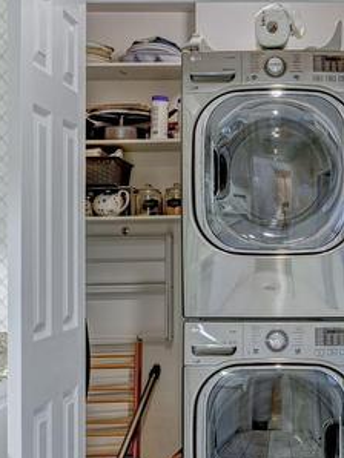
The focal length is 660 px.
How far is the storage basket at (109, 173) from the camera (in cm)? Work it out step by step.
Edge pixels: (85, 171), (131, 171)
Real span ≈ 21.8 cm
Span in pixels = 131 − 85 = 46 px
Distance from the camera = focal length × real span ÷ span in pixels = 660 × 21.8 ÷ 46 = 312.8 cm
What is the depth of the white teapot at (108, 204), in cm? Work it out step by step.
Edge pixels: (92, 202), (130, 202)
Real span ≈ 18.2 cm
Span in pixels = 130 − 92 = 38 px
Distance from the camera = focal length × real span ÷ span in pixels = 660 × 18.2 ÷ 38 = 316.1 cm
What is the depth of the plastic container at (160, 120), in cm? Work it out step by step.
Edge pixels: (160, 95), (159, 140)
Real span ≈ 21.5 cm
Span in pixels = √((160 − 159)² + (140 − 95)²) = 45 px
Distance from the camera = focal length × real span ÷ span in pixels = 660 × 21.5 ÷ 45 = 315.3 cm
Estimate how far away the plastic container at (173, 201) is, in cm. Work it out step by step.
Edge pixels: (174, 183), (174, 215)
Real span ≈ 15.8 cm
Span in pixels = 215 − 183 = 32 px
Distance from the camera = focal length × real span ÷ span in pixels = 660 × 15.8 ÷ 32 = 325.9 cm
